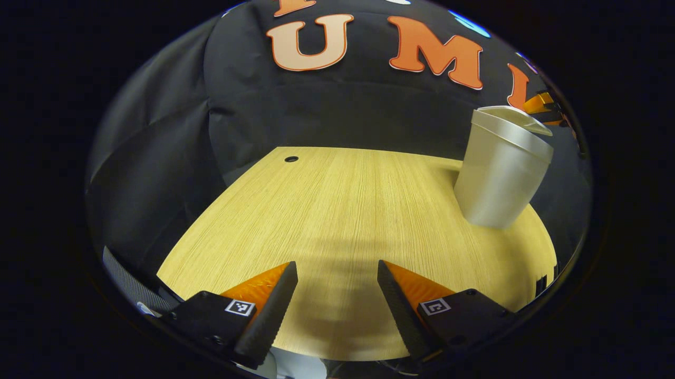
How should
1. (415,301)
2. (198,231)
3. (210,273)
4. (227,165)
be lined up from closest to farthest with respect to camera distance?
(415,301) < (210,273) < (198,231) < (227,165)

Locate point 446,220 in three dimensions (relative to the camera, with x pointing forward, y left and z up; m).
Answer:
(0.310, -0.240, -0.069)

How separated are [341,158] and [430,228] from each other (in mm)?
383

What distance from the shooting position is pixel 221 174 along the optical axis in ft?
1.943

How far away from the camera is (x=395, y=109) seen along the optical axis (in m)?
0.493

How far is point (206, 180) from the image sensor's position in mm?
521

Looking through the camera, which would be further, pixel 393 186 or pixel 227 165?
pixel 227 165

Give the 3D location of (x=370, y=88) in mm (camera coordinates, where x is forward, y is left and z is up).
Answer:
(454, -112, 395)

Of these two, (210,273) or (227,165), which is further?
(227,165)

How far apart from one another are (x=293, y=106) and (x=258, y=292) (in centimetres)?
63.2

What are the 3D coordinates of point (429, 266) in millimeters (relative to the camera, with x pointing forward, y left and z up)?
(220, -150, -137)

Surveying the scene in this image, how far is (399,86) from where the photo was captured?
425 millimetres

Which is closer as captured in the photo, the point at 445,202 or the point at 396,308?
the point at 396,308

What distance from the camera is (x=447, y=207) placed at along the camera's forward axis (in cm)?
34.7

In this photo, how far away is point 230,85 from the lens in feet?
1.421

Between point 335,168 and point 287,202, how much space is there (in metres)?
0.200

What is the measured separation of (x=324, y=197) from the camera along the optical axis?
383 millimetres

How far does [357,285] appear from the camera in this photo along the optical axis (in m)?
0.207

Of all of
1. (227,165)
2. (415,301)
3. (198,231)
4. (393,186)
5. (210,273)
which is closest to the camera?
(415,301)

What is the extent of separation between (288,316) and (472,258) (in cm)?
31.9

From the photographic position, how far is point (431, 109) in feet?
1.503

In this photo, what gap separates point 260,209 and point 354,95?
494 mm

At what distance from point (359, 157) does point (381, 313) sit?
1.698 ft
